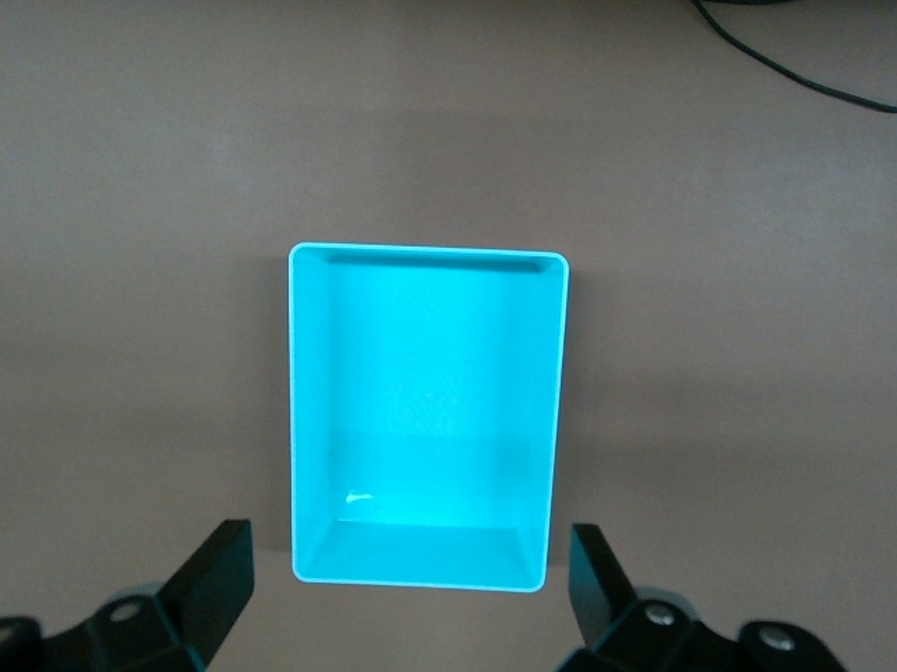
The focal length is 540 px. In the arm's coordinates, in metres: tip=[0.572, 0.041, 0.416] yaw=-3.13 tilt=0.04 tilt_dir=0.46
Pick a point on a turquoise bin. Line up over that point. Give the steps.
Turquoise bin: at (428, 349)
Going straight down, the gripper lands at: (451, 344)
Offset right in the image: about -0.024 m
Offset up in the image: about -0.005 m
Image right, in the arm's axes = (cos(yaw), sin(yaw)) = (cos(-3.13), sin(-3.13)) = (-1.000, -0.012)
Image up, in the arm's axes = (-sin(yaw), cos(yaw)) = (0.012, -1.000)
Move = offset right * image right + offset up * image up = -0.024 * (-1.000, -0.012) + (-0.005) * (0.012, -1.000) = (0.024, 0.005) m
Goal = tip + move = (0.572, 0.041) + (0.024, 0.005) = (0.596, 0.046) m
Length of the move = sqrt(0.024^2 + 0.005^2) = 0.025 m
Already lined up (within 0.02 m)? 0.025 >= 0.02, so no
